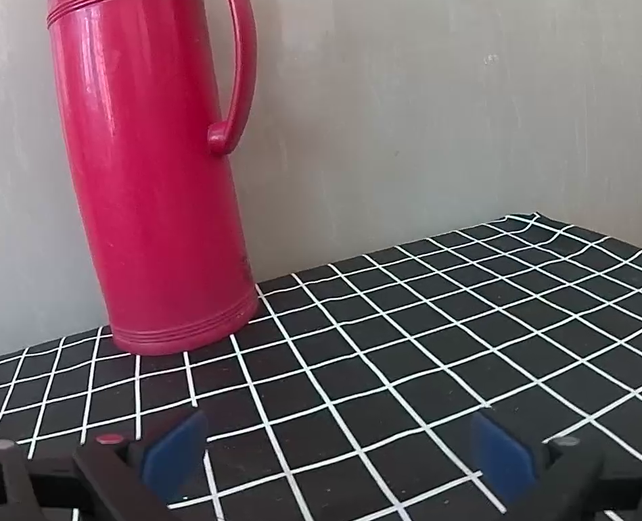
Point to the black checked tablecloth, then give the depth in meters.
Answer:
(487, 343), 0.327 meters

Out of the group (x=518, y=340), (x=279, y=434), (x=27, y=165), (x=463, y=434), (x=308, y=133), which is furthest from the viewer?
(x=308, y=133)

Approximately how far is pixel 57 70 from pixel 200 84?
0.120 metres

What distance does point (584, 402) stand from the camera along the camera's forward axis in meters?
0.248

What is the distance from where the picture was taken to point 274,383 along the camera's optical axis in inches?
12.66

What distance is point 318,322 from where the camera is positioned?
1.301 ft

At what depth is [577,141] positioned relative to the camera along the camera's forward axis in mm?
621

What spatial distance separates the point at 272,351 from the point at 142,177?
0.160m

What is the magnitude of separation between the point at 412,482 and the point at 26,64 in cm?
46.8

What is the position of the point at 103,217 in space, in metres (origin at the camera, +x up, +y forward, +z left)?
(0.035, 0.364, 0.168)

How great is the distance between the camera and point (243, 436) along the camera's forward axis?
10.69 inches

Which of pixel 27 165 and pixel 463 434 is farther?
pixel 27 165

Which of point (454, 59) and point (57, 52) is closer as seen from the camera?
point (57, 52)

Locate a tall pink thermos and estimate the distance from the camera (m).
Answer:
(148, 120), 0.339 m

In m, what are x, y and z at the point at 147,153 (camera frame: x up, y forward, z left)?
(0.079, 0.346, 0.126)

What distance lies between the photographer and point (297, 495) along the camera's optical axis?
223 mm

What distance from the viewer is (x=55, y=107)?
1.356 feet

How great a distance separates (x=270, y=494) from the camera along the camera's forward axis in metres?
0.225

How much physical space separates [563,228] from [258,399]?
394 millimetres
